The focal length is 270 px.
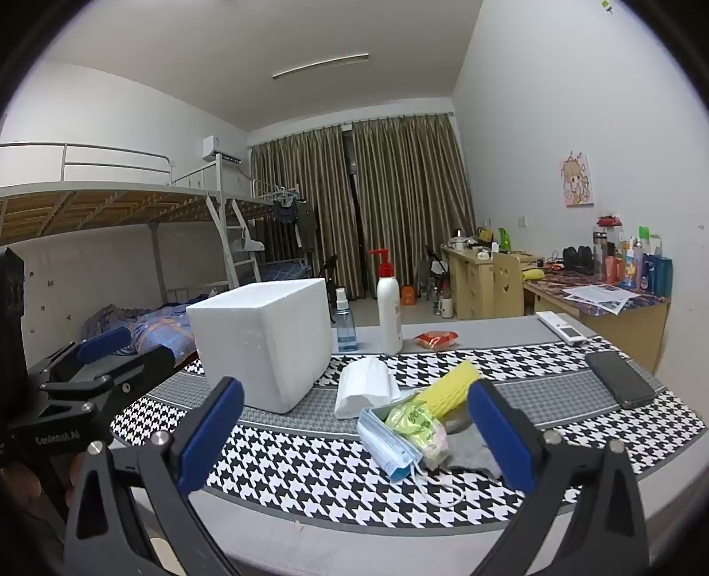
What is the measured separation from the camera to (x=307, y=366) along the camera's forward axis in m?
0.395

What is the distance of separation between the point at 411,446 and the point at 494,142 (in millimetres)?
2958

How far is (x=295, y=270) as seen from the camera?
3.662 meters

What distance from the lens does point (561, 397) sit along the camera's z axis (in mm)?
281

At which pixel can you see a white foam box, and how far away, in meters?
(266, 341), 0.326 meters

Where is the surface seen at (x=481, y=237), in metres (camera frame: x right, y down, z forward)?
(1.444, -0.728, 2.793)

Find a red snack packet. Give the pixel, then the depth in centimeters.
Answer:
(436,339), 50.5 centimeters

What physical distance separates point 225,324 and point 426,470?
1.015 feet

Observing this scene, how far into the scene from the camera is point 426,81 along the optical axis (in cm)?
275.9

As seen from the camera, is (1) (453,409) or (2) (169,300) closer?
(1) (453,409)

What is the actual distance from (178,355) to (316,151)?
141.94 inches

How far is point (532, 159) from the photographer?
152.2 cm

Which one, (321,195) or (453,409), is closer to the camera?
(453,409)

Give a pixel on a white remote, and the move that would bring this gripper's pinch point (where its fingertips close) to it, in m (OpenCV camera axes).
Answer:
(560, 328), offset (0.434, 0.020, 0.322)

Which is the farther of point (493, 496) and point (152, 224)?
point (152, 224)

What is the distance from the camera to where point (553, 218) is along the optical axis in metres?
1.430

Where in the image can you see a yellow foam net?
(449, 392)

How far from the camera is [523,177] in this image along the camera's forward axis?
1.756 m

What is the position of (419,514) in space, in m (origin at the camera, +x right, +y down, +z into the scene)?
(0.057, 0.185, 0.178)

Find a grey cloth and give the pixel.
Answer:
[472, 448]

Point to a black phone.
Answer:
[620,379]

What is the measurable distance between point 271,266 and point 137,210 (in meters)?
2.373

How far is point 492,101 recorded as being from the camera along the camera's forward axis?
1855 mm
